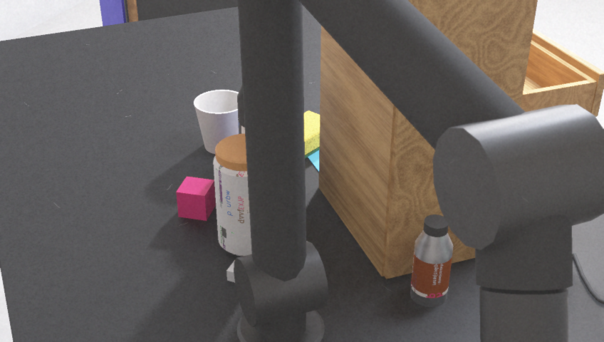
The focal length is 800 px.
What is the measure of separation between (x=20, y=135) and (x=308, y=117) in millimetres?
505

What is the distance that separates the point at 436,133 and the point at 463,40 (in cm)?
41.9

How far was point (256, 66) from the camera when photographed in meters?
0.76

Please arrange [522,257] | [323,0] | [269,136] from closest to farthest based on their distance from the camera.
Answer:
[522,257]
[323,0]
[269,136]

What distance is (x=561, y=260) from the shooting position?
49.4cm

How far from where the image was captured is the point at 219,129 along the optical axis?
1.32 metres

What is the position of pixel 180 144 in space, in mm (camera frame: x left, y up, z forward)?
(209, 46, 1384)

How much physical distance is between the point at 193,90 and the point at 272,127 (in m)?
0.81

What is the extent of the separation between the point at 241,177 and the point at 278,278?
0.677ft

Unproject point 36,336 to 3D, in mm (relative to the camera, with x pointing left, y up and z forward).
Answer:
(323, -202, 980)

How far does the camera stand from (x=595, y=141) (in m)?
0.49

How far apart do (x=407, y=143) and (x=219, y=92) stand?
49.3cm

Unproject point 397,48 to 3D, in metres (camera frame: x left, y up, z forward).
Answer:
(-0.067, 0.085, 0.562)

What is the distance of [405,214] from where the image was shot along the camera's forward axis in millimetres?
1026

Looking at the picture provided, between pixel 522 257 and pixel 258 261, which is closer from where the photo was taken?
pixel 522 257

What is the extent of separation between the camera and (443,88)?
0.53 meters

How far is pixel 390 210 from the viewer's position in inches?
40.00

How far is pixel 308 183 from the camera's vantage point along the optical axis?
1277 millimetres

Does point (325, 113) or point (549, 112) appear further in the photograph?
point (325, 113)

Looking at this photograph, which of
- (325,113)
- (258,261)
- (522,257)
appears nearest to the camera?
(522,257)

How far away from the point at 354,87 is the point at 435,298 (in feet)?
0.95

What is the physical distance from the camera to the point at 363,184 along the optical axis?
1.08m

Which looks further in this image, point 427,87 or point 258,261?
point 258,261
